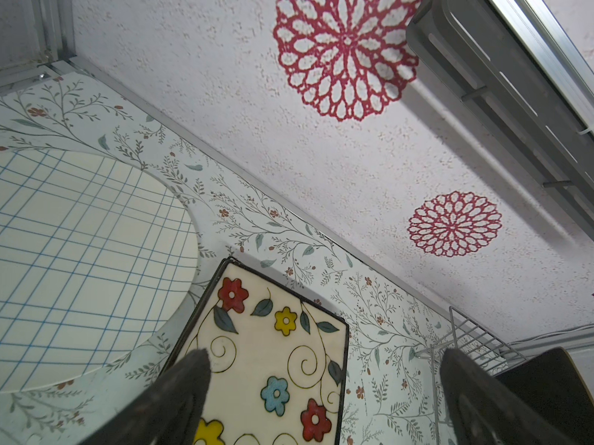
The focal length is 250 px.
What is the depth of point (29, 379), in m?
0.221
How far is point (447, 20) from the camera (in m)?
0.209
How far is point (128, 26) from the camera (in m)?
0.384
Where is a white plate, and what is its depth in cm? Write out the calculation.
Pixel: (95, 246)
Edges: (93, 155), (93, 369)
Apparent size = 369 - 155 = 214 px
Real size ≈ 25.2 cm
Depth = focal length × real size / apparent size = 250 × 25.2 / 214 = 29.4 cm
